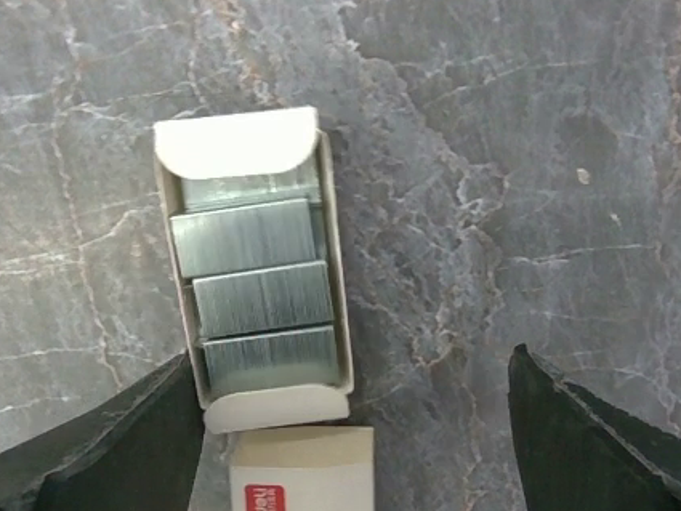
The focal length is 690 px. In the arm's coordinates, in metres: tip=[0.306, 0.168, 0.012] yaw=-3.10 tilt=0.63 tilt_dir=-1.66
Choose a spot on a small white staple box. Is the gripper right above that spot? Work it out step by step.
Small white staple box: pixel (327, 247)
Spot straight below the gripper: (356, 366)
Error right in the image ≈ -0.006 m
Error up in the image ≈ 0.027 m
Image right, in the arm's axes = (cos(yaw), sin(yaw)) = (cos(-3.10), sin(-3.10)) = (-0.999, -0.042)
Image up, in the arm's axes = (-sin(yaw), cos(yaw)) = (0.042, -0.999)
Move = error right × image right + error up × image up = -0.006 × (-0.999, -0.042) + 0.027 × (0.042, -0.999) = (0.007, -0.027) m
Target = tip + move = (0.306, 0.168) + (0.007, -0.027) = (0.313, 0.141) m
Distance to move = √(0.007² + (-0.027)²) = 0.028 m
Lined up (within 0.02 m)? 0.028 ≥ 0.02, so no
